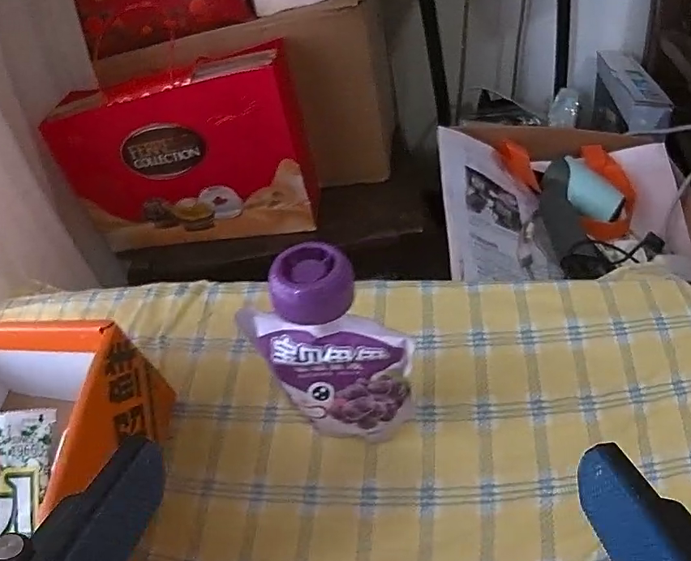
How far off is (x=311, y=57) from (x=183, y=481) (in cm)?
48.6

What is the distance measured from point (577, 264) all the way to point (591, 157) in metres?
0.19

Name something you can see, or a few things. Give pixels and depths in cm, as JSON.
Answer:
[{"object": "purple pouch", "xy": [341, 376], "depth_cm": 22.1}]

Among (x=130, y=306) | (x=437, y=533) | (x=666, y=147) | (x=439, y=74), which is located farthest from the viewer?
(x=439, y=74)

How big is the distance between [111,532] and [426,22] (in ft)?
2.52

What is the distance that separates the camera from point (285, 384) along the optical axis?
226 mm

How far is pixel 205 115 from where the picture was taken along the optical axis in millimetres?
520

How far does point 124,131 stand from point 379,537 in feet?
1.71

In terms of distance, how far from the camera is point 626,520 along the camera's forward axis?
0.07 m

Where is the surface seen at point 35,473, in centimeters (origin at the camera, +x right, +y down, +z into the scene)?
(-16.9, 10.1, 21.6)

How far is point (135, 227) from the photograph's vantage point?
2.122ft

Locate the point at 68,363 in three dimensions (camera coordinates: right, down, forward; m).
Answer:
(-0.164, 0.047, 0.258)

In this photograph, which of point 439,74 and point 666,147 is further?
point 439,74

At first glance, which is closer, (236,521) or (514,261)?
(236,521)

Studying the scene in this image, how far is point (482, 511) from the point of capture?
213mm

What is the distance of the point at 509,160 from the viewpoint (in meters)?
0.64

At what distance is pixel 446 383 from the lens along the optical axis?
265 mm

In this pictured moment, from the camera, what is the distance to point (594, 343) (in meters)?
0.26
